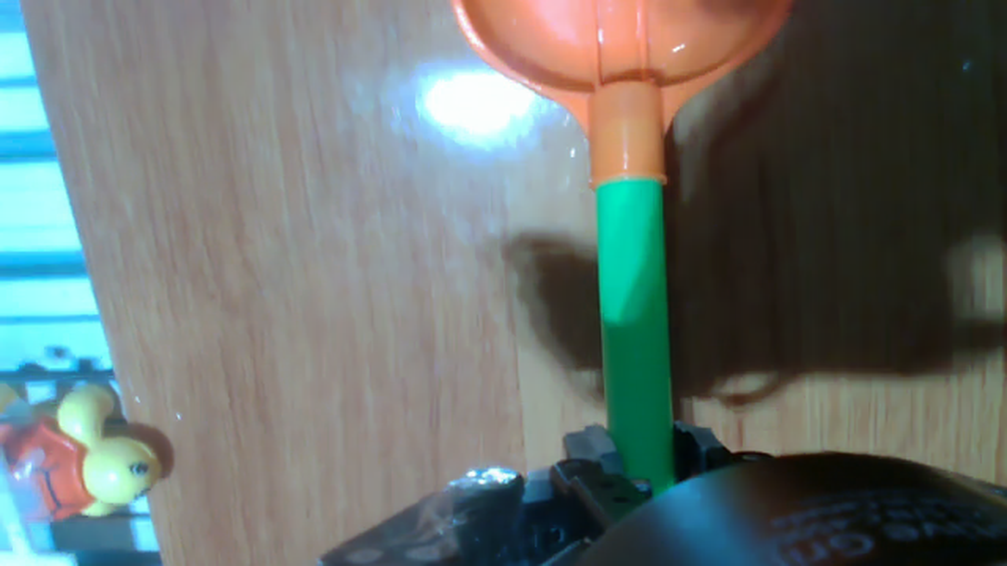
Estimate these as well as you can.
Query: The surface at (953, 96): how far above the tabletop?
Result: 0.000 m.
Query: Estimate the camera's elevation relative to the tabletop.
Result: 0.244 m.
